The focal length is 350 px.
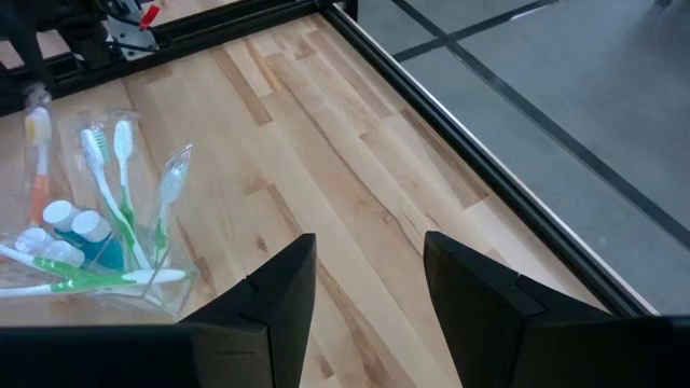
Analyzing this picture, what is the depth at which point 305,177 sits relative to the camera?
44.4 centimetres

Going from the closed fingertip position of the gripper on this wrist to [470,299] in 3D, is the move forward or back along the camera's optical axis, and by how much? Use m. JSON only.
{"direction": "back", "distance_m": 0.027}

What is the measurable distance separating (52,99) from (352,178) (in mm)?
456

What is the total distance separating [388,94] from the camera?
20.64 inches

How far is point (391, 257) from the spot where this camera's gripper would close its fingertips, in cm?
28.8

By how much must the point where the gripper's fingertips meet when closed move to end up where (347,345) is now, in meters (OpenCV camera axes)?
(-0.005, 0.131, 0.231)

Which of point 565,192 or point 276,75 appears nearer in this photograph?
point 276,75

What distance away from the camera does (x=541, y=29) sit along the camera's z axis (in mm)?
2027

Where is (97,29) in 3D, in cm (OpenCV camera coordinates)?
(-34.1, -22.5, 48.6)

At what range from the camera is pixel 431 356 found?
336 mm

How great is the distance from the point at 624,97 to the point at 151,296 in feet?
7.224

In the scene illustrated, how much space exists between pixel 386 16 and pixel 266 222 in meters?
1.994

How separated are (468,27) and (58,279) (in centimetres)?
223.2

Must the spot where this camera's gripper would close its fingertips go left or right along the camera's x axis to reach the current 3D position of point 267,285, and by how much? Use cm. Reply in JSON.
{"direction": "left", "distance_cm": 2.6}

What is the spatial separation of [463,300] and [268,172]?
0.384 metres

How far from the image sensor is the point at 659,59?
1.897 m

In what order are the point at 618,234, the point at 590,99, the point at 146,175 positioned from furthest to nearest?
the point at 590,99 > the point at 618,234 > the point at 146,175

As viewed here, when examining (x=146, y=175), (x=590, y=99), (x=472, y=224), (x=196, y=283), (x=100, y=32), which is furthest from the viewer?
(x=590, y=99)

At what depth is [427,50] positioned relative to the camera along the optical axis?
1907mm

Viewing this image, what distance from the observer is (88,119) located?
49.3 centimetres

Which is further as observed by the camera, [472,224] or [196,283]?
[472,224]

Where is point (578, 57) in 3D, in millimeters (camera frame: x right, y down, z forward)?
(1286, -728, 1899)

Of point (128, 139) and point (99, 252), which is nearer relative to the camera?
point (128, 139)

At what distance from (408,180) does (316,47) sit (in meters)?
0.290

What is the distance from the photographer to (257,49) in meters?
0.577

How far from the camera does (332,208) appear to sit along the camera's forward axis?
42.1 centimetres

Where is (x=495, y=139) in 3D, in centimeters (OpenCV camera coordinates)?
(68.8, -23.3, 157.8)
